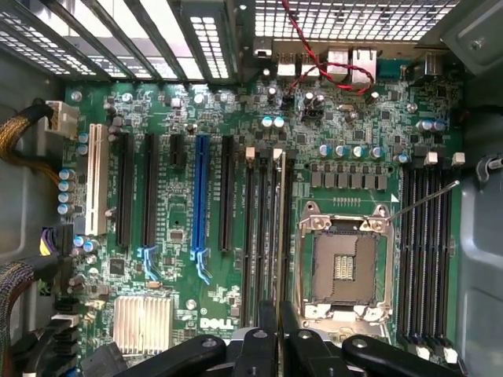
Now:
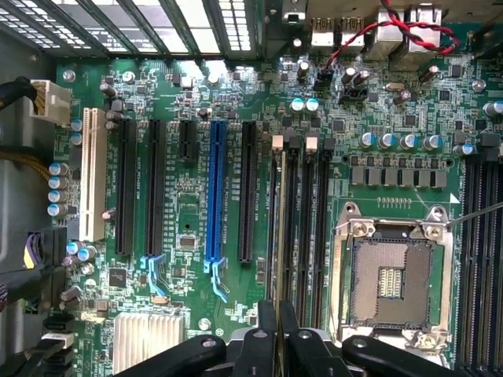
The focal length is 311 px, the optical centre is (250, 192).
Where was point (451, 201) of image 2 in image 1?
[392, 200]
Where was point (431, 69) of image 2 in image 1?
[373, 95]
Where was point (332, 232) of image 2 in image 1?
[296, 226]
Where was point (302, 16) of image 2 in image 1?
[269, 53]
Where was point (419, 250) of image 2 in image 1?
[366, 240]
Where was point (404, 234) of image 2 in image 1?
[355, 227]
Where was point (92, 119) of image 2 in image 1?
[97, 133]
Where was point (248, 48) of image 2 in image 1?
[226, 76]
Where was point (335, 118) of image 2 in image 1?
[299, 132]
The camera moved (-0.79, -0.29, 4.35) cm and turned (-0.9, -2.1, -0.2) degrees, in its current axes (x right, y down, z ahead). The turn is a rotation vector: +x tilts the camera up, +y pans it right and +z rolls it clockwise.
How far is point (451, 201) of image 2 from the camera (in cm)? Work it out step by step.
Same point in image 1: (392, 200)
Lens distortion: small
With the camera's turn undone = (392, 200) rotated by (0.9, 2.1, 0.2) degrees = (406, 196)
Disparity in x = 406 - 451 = -45 px
Pixels from centre = 406 - 250 = 156 px
Depth = (focal length * move right - pixels from centre * move ahead) / disparity = (311 * (-0.79) - 156 * 4.35) / (-45) = (-245.69 - 678.6) / (-45) = -924.29 / (-45) = 20.5 cm
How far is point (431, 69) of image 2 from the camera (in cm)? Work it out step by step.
Same point in image 1: (373, 95)
Lens distortion: small
With the camera's turn undone = (373, 95) rotated by (0.9, 2.1, 0.2) degrees = (387, 89)
Disparity in x = 387 - 431 = -44 px
Pixels from centre = 387 - 250 = 137 px
Depth = (focal length * move right - pixels from centre * move ahead) / disparity = (311 * (-0.79) - 137 * 4.35) / (-44) = (-245.69 - 595.95) / (-44) = -841.64 / (-44) = 19.1 cm
